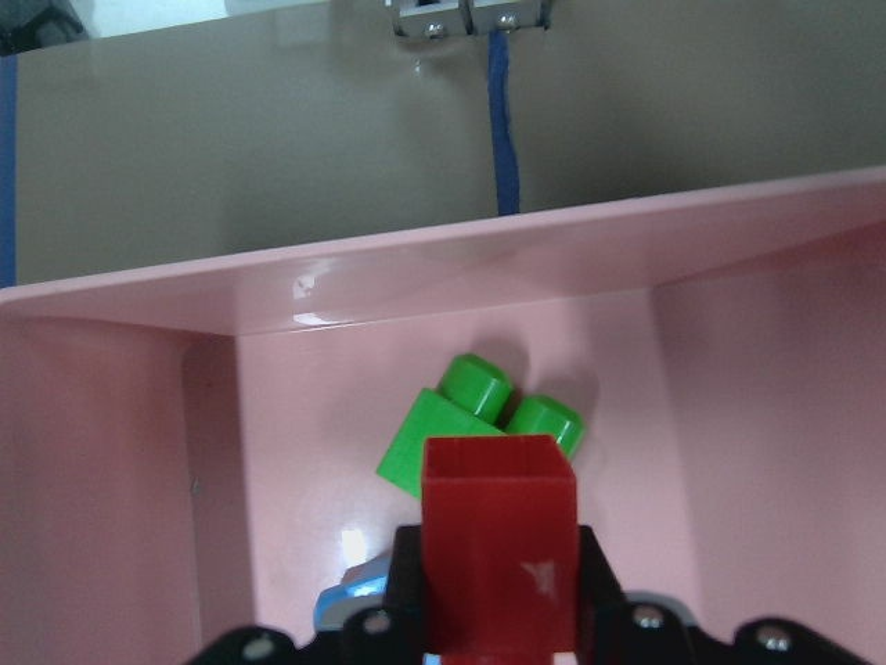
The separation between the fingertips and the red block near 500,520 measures 3.6 centimeters.
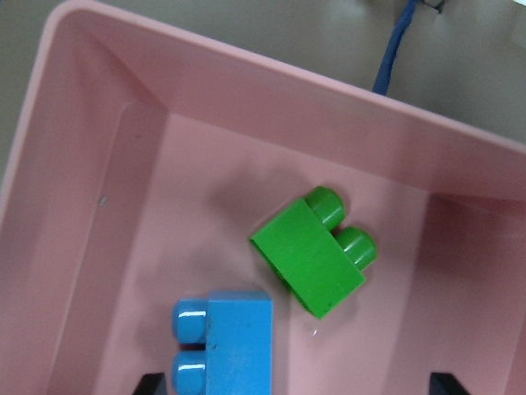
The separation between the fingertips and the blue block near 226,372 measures 9.6 centimeters.
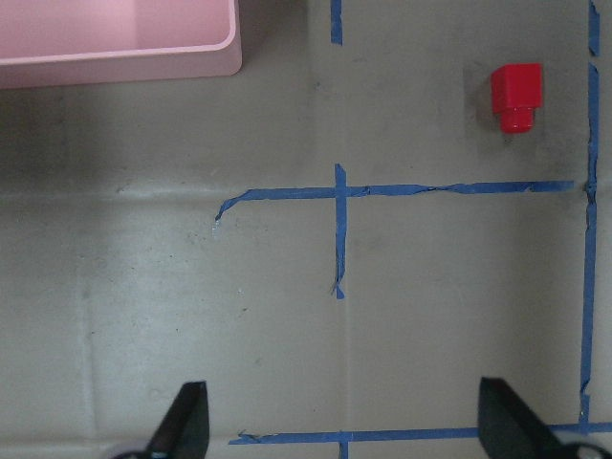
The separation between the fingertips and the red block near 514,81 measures 33.0 centimeters.
